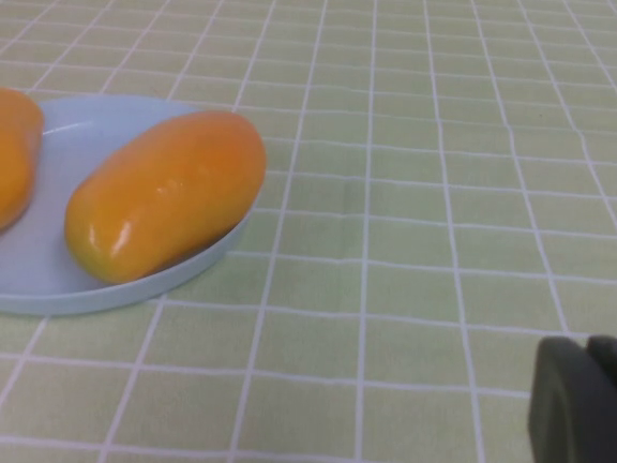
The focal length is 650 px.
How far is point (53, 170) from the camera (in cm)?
39.2
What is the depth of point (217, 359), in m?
0.298
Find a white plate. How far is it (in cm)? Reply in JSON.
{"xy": [41, 280], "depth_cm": 32.3}
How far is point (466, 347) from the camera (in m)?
0.315
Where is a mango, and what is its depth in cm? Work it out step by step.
Position in the image: (172, 191)
Edge pixels: (130, 142), (201, 248)
Span in pixels = √((201 − 130)² + (248 − 142)²) = 128 px
Actual span ≈ 6.5 cm
Depth = focal length × actual span / span in pixels = 650 × 6.5 / 128 = 33.0 cm
